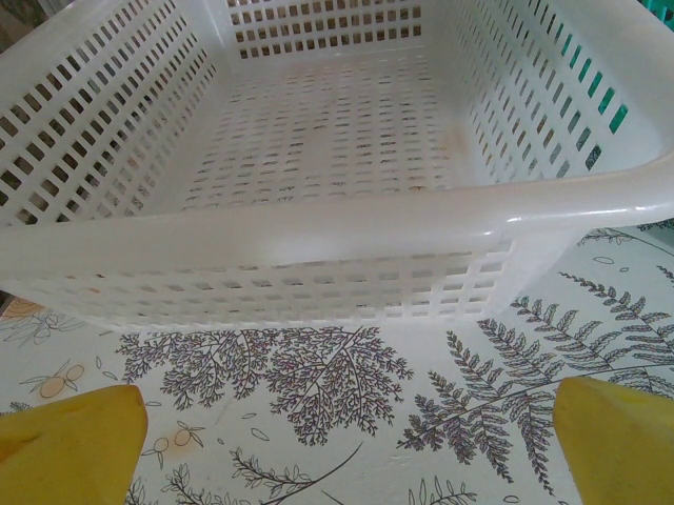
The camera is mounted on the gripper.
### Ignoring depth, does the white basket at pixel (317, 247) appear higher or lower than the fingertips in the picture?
The white basket at pixel (317, 247) is higher in the picture.

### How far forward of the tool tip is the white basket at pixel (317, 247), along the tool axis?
About 11 mm.

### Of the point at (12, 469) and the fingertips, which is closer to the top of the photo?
The fingertips are closer to the top edge than the point at (12, 469).

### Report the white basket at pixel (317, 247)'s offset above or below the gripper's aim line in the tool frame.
About 34 mm up.

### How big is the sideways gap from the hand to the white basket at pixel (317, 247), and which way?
Around 7 mm to the left.

